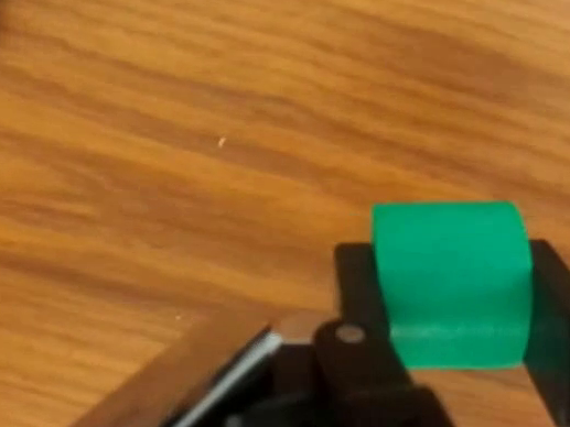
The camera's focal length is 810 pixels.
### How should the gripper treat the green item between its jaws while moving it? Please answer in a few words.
Hold it firmly without crushing

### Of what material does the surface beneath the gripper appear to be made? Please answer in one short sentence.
The surface appears to be made of wood or a wood-look laminate.

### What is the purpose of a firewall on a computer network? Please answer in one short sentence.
A firewall monitors network traffic and blocks connections that are not permitted.

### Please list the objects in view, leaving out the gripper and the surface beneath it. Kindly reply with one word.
Block

### Measure the straight-line distance from the spot at pixel (526, 293) to the spot at pixel (214, 378). Give it in centimetres. Answer in a sentence.
Measured in 3D, the distance from the spot at pixel (526, 293) to the spot at pixel (214, 378) is 6.8cm.

### How far apart are the spot at pixel (260, 260) and the green block at (452, 285) in real space, point to point, in centimetres? Answer in a sentence.
From the spot at pixel (260, 260) to the green block at (452, 285) it is 8.0cm.

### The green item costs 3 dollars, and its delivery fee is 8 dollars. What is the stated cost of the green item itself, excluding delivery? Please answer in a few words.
3 dollars

### What's the depth of the spot at pixel (516, 414) in this frame, in centimetres? Answer in a sentence.
The camera sees the spot at pixel (516, 414) at a depth of 22.2cm.

### Depth to the green block at (452, 285), please. Give it in centimetres. Answer in a sentence.
The green block at (452, 285) is at a depth of 15.2cm.

